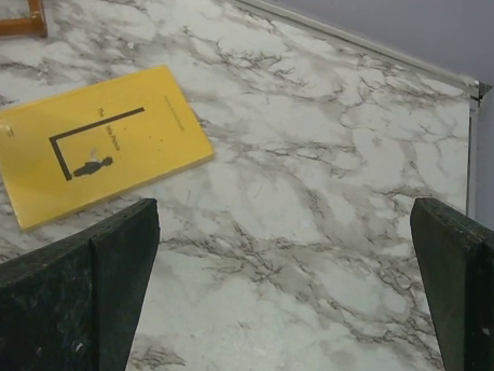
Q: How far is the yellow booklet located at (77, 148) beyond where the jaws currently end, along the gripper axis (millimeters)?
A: 232 millimeters more.
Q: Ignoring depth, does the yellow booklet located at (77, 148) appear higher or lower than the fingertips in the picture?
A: The yellow booklet located at (77, 148) is higher in the picture.
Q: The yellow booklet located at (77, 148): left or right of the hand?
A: Going by the photo, left.
